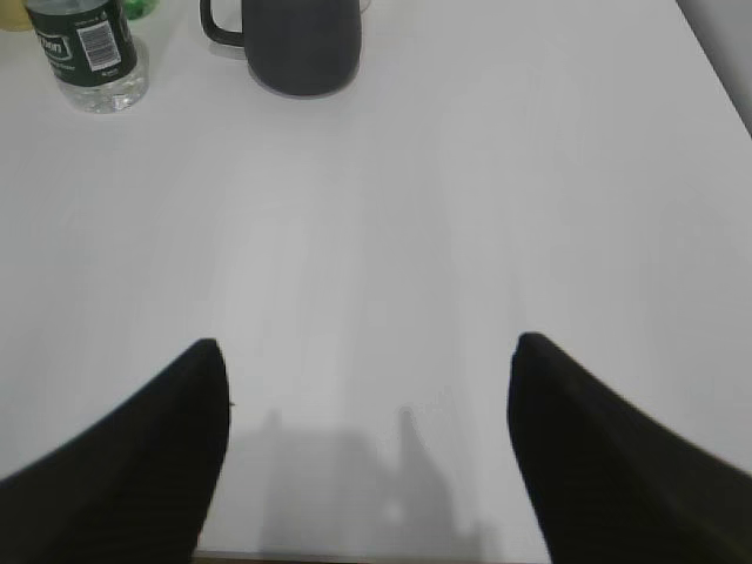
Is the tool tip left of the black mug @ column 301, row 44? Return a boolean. false
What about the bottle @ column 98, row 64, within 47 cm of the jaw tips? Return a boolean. true
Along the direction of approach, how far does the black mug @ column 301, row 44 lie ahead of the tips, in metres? about 0.32 m
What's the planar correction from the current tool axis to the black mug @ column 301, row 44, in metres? 0.04 m to the left and 0.04 m up
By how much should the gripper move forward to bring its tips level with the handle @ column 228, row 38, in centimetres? about 37 cm
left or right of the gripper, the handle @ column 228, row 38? left
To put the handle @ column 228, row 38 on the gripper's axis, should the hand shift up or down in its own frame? up
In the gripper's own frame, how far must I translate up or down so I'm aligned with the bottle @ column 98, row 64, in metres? 0.03 m up
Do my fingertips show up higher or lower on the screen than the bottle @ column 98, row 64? lower
